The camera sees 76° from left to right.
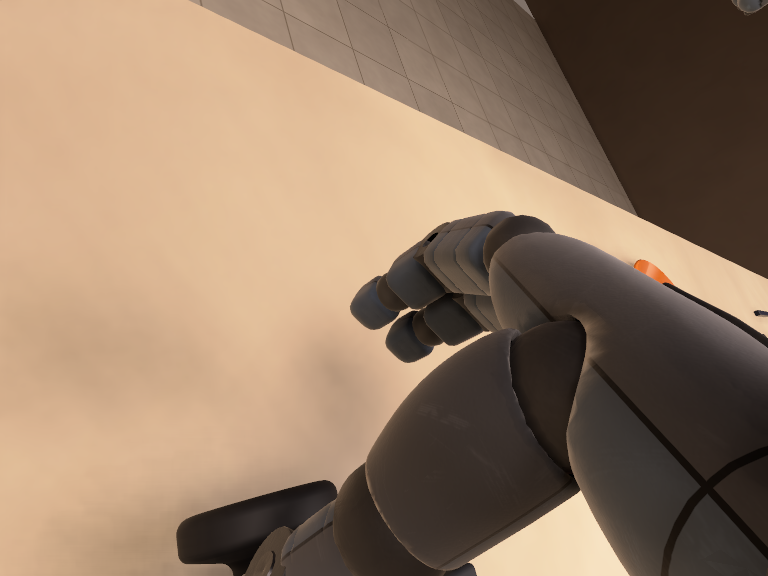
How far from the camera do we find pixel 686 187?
4665mm

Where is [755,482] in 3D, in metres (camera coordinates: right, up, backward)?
(0.034, -0.018, -0.044)

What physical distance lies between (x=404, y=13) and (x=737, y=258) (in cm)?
357.4

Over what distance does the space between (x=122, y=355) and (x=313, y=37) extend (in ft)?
7.684

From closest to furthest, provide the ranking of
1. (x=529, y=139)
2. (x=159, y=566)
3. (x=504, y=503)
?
(x=504, y=503) < (x=159, y=566) < (x=529, y=139)

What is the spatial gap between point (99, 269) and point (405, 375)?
167 mm

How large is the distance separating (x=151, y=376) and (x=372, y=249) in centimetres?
16.5

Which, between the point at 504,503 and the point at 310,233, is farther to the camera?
the point at 310,233

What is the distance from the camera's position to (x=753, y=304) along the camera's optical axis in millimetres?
1338

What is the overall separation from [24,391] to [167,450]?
2.01 inches

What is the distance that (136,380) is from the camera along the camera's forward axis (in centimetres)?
18.7

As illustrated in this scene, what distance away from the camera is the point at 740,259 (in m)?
4.326

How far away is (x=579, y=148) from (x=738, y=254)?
5.494 feet

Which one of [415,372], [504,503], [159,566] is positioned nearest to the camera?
[504,503]

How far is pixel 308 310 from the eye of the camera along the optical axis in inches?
10.24

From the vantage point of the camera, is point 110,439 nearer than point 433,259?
No

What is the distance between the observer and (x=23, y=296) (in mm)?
174

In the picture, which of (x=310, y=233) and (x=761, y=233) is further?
(x=761, y=233)

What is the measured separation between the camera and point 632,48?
5107mm

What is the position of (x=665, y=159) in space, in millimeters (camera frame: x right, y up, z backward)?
(2770, 1265, -4812)

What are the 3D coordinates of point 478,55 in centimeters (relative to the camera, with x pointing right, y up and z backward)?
(72.8, 179.0, -376.4)

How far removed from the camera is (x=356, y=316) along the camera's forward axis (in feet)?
0.591

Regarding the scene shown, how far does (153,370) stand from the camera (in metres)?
0.193
